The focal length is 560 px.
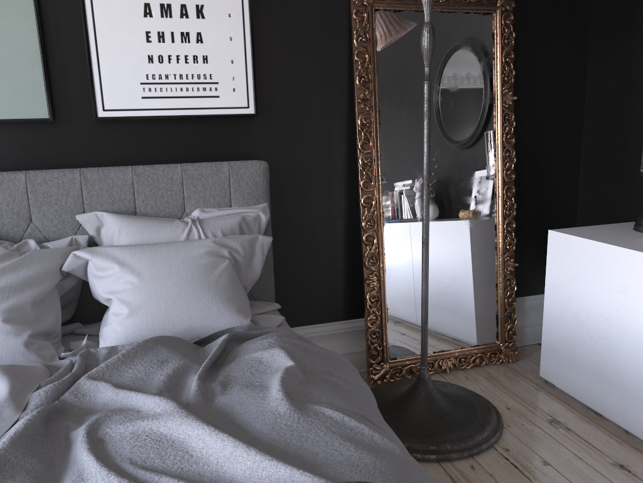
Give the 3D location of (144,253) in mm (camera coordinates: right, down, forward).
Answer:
(-730, 5, 2301)

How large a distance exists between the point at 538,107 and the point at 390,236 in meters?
1.26

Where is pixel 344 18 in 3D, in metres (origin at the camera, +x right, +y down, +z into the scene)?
(0.12, -1.24, 2.96)

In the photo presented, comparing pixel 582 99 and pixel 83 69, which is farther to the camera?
pixel 582 99

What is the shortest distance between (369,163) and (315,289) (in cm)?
78

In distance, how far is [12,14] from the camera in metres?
2.48

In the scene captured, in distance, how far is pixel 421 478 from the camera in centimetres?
137

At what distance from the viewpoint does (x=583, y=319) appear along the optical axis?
2.78 m

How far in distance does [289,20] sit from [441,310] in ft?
5.97

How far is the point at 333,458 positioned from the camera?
1.37m

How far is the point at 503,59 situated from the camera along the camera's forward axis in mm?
3195

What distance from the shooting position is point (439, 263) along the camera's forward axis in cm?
325

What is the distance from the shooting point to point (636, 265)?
96.2 inches

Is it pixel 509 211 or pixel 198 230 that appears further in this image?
pixel 509 211

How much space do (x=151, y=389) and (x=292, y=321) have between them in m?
1.56

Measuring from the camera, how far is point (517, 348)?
3.44m

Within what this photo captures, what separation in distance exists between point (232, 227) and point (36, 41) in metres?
1.21

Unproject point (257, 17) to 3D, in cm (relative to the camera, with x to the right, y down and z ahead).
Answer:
(-33, -119, 283)

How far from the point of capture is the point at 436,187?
10.4 feet

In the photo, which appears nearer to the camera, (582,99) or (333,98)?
(333,98)

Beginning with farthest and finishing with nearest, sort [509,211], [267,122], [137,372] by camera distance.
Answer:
1. [509,211]
2. [267,122]
3. [137,372]

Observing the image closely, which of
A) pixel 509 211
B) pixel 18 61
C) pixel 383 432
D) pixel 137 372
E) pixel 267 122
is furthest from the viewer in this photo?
pixel 509 211

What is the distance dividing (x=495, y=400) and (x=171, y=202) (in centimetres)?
197
